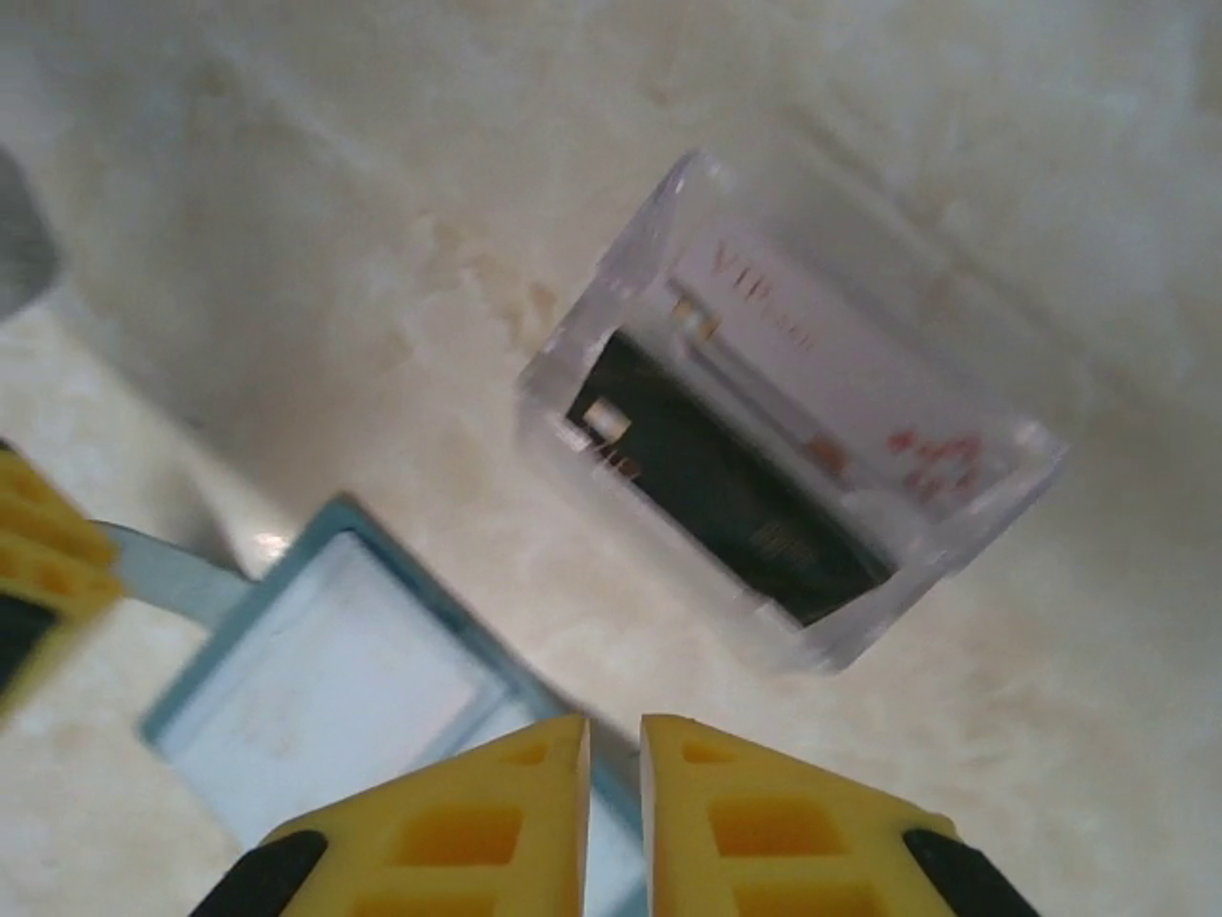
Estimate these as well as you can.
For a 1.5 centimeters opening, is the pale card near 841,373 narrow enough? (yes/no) No.
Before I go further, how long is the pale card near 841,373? Around 8.4 centimeters.
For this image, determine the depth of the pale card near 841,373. Around 16.5 centimeters.
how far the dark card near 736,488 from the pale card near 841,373 Around 3.7 centimeters.
